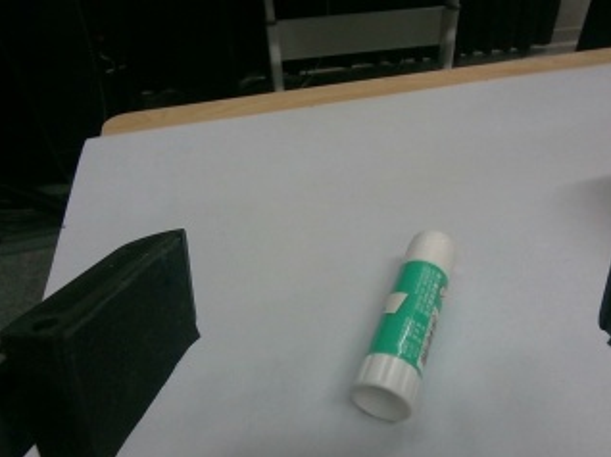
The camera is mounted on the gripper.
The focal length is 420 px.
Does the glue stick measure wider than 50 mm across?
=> No
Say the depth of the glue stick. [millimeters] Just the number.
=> 159
